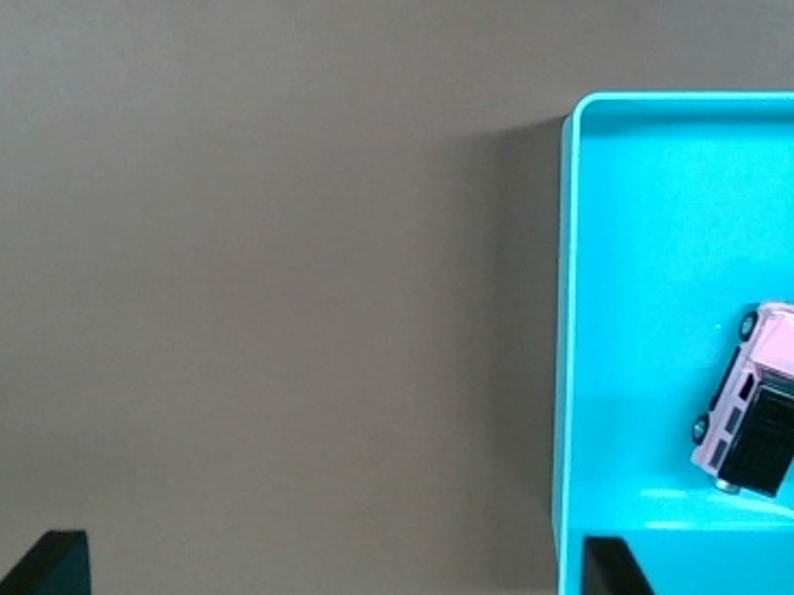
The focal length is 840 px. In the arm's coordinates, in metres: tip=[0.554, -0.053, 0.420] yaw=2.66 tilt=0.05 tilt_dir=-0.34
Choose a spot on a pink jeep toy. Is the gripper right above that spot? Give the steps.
Pink jeep toy: at (747, 440)
Spot straight below the gripper: (409, 261)
Error right in the picture ≈ 0.218 m
Error up in the picture ≈ -0.110 m
Picture right, in the arm's axes = (cos(yaw), sin(yaw)) = (cos(2.66), sin(2.66)) = (-0.886, 0.463)
Picture up, in the arm's axes = (-sin(yaw), cos(yaw)) = (-0.463, -0.886)
Move = error right · picture right + error up · picture up = 0.218 · (-0.886, 0.463) + (-0.110) · (-0.463, -0.886) = (-0.142, 0.198) m
Goal = tip + move = (0.554, -0.053) + (-0.142, 0.198) = (0.412, 0.145) m
Distance to move = √((-0.142)² + 0.198²) = 0.244 m
Lined up (within 0.02 m)? 0.244 ≥ 0.02, so no
